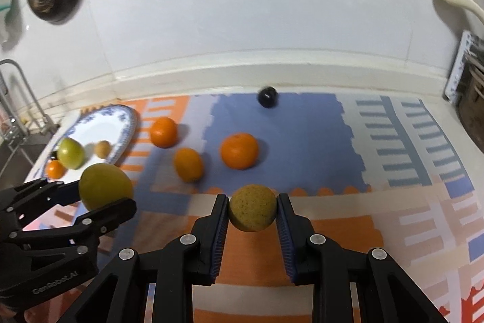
The depth of the small speckled yellow fruit at pixel x=252, y=207 is 10 centimeters.
